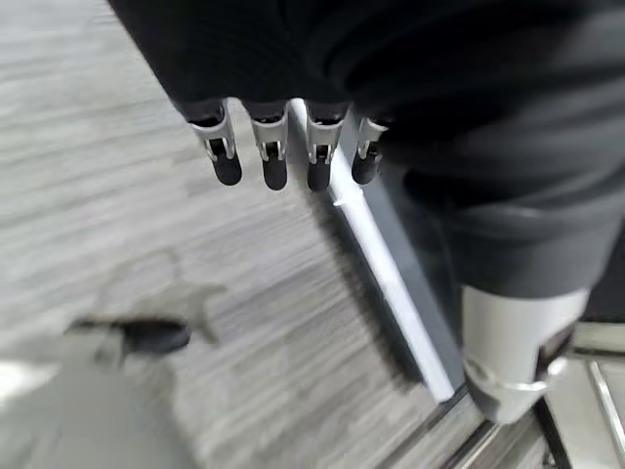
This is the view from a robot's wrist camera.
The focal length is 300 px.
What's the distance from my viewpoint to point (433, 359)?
The camera is 23.6 inches from point (433, 359).

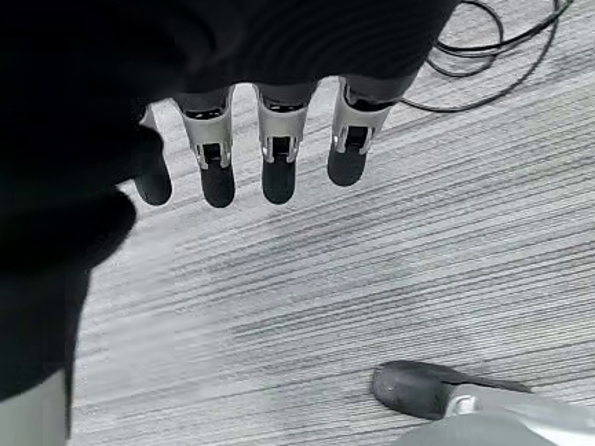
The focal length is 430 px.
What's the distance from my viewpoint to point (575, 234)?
The camera is 23.6 inches from point (575, 234).

